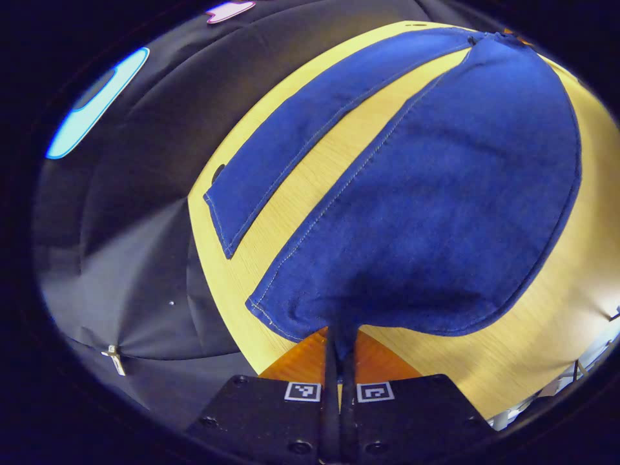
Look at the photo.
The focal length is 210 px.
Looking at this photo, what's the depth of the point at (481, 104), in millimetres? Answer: 123 mm from the camera.
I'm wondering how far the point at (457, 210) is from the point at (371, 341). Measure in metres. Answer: Just about 0.13 m.
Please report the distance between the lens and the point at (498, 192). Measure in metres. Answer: Around 0.11 m.
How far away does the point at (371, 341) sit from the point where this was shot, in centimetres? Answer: About 11 cm from the camera.
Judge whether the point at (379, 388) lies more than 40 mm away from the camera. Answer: yes
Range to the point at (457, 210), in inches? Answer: Roughly 5 in.
